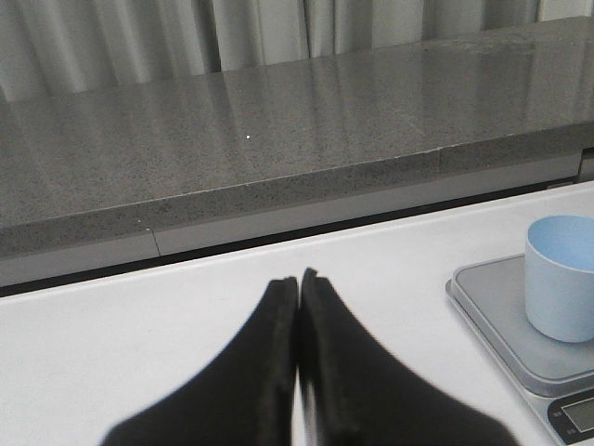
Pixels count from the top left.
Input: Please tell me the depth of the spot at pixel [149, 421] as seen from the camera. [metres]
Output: Close to 0.062 metres.
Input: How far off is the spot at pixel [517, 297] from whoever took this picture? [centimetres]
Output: Somewhere near 41.5 centimetres.
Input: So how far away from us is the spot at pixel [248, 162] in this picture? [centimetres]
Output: I'd say 60.0 centimetres.
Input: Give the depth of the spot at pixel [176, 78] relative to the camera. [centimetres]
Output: I'd say 106.6 centimetres.
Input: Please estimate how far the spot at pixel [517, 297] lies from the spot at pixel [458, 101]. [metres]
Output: I'd say 0.384 metres.
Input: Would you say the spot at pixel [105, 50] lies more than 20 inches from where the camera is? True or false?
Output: true
